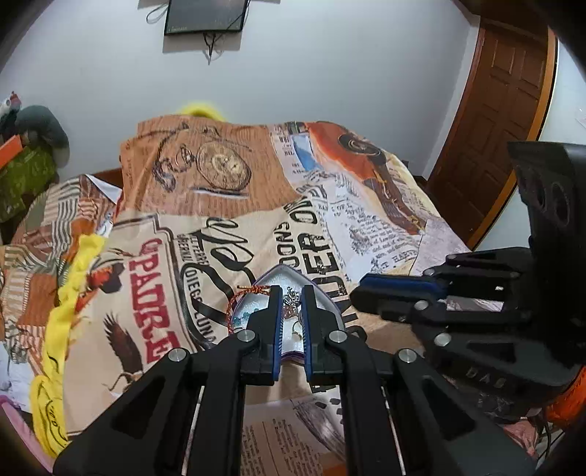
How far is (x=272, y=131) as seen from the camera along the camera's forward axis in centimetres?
67.7

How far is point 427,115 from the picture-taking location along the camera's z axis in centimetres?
150.0

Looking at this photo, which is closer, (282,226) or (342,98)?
(282,226)

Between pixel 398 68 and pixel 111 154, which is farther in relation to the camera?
pixel 398 68

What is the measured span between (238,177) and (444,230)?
0.448 metres

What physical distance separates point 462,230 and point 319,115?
1552mm

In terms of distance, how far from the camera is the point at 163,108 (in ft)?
3.084

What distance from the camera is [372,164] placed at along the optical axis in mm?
590

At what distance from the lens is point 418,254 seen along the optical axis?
0.279m

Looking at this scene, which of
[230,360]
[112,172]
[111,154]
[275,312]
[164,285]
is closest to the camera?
[230,360]

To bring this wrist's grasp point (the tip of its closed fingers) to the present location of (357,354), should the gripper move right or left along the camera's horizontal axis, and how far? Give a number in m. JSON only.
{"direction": "right", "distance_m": 0.022}

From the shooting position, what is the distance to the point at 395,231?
325 mm

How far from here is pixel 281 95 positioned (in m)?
1.133

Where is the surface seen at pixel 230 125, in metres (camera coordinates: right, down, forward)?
(-0.181, -0.317, 0.575)

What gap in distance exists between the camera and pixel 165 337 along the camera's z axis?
16.1 centimetres

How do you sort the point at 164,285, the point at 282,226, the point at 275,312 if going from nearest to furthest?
the point at 275,312 < the point at 164,285 < the point at 282,226

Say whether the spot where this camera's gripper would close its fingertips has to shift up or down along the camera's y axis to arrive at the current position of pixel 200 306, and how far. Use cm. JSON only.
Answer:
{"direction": "down", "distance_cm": 3.3}

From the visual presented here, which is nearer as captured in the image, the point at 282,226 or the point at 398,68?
the point at 282,226

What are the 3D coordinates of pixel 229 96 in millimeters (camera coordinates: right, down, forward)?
(-359, -776, 1043)

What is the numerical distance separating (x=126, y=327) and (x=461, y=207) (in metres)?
2.219

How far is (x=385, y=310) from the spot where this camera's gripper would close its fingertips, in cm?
5.5

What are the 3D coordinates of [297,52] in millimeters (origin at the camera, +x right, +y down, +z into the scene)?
(22, -1034, 955)

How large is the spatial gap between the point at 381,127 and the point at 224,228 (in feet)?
5.303

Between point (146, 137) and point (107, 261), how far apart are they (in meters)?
0.306

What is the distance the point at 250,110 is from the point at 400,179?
0.968 meters

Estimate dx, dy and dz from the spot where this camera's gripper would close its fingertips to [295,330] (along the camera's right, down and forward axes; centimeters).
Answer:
(0.1, 4.9, 5.8)

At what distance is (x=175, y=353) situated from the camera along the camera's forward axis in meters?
0.065
